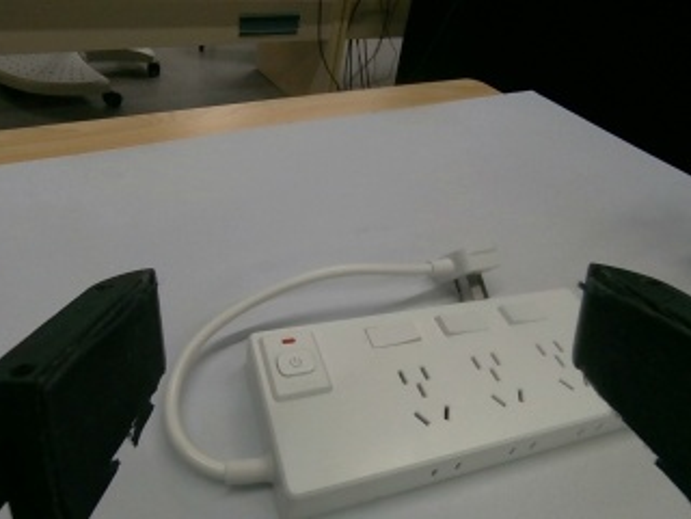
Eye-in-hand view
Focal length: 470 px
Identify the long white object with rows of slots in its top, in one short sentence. It is a power strip.
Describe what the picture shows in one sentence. A white power strip with its cord curled behind it lies on a pale tabletop between two dark gripper fingers, with chair legs and cables in the background.
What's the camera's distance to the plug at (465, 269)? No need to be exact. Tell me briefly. 304 millimetres or so.
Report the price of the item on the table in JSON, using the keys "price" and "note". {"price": null, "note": "The price can't be told from the photo."}
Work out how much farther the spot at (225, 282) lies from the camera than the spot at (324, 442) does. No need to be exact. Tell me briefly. 93 millimetres more distance.
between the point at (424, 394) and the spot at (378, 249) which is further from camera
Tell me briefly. the spot at (378, 249)
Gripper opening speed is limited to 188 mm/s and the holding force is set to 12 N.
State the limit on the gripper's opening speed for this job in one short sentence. The gripper's opening speed is limited to 188 mm/s.
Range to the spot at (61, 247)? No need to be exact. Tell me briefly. Depth: 295 millimetres.
